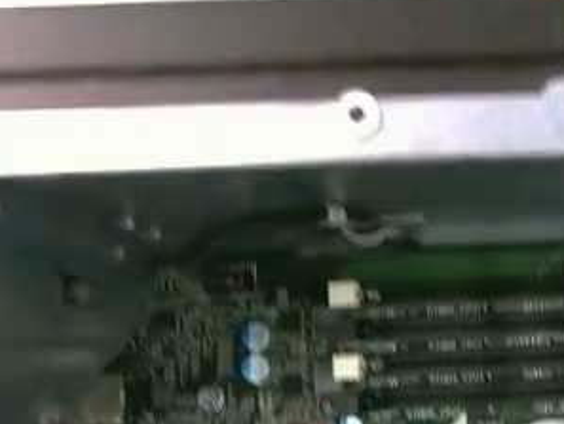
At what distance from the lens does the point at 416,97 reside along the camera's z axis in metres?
0.081

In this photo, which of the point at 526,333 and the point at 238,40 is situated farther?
the point at 526,333

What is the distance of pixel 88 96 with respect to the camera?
0.283 ft

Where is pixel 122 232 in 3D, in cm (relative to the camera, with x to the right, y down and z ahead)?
(-3.4, 0.5, 17.0)

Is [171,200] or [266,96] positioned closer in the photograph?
[266,96]

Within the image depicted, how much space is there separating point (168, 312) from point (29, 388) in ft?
0.284

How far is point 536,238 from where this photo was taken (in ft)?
0.714

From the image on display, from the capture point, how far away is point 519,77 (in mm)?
80

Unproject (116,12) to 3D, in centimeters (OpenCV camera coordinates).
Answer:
(-1.7, -2.1, 8.6)

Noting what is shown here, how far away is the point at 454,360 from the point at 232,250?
0.072 metres

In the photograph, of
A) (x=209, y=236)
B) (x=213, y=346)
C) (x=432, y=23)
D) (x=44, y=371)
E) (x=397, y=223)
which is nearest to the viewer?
(x=432, y=23)

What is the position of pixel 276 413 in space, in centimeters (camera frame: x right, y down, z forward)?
(-0.1, 5.9, 22.3)

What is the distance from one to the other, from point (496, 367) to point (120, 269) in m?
0.112

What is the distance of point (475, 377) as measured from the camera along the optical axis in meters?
0.217

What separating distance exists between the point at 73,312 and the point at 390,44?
9.4 centimetres

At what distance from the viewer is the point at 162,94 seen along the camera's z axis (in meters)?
0.085

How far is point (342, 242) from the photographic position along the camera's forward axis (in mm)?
217

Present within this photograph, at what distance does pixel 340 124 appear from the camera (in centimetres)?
8.2

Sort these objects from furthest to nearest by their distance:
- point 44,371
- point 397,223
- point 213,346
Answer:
point 213,346 > point 397,223 > point 44,371

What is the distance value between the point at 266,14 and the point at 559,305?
16.5cm

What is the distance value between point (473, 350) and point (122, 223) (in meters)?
0.111

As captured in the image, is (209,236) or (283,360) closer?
(209,236)

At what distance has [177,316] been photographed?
0.231m
